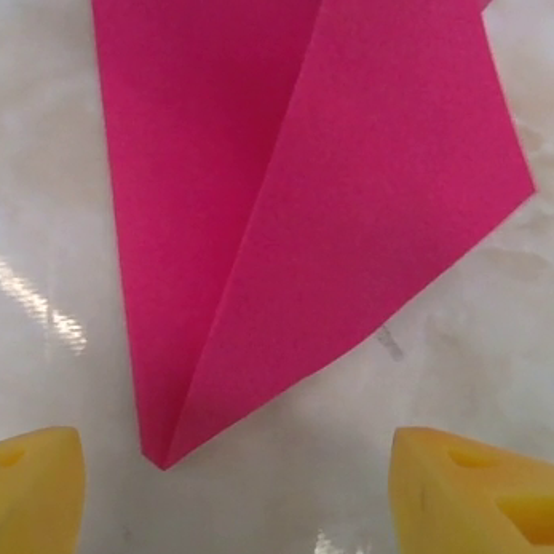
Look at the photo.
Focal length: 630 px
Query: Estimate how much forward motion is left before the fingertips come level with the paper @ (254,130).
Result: approx. 7.3 cm
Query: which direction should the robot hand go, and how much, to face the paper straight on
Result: right: 0.4 cm and up: 2.7 cm
